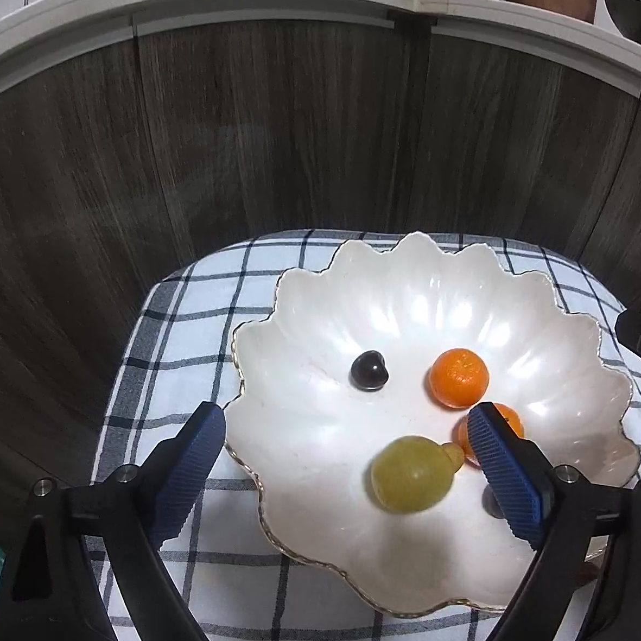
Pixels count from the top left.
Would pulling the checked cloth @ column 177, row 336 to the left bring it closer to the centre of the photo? no
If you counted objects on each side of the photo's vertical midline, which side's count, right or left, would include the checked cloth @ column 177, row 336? left
